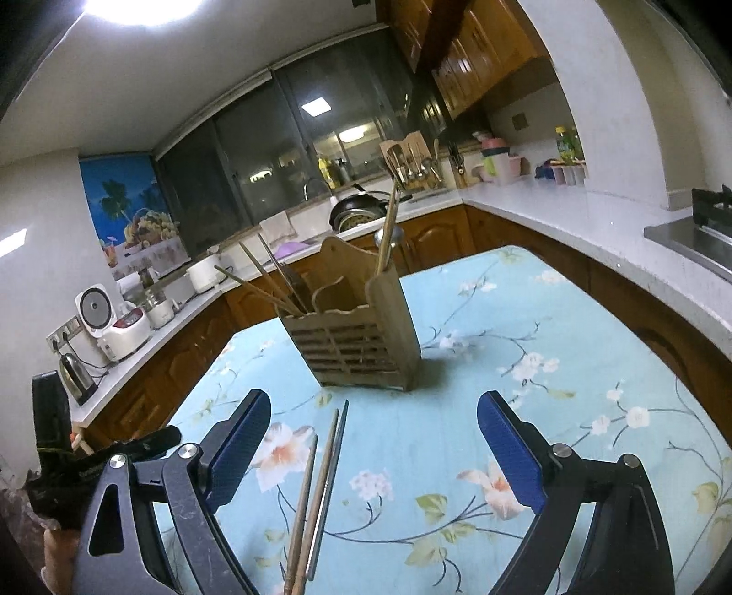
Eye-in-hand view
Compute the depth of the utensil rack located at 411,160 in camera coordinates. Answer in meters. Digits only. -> 1.49
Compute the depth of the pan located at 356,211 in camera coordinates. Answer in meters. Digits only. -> 1.38
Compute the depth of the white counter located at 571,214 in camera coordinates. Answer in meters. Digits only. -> 0.50
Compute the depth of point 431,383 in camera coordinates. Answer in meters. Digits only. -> 0.32
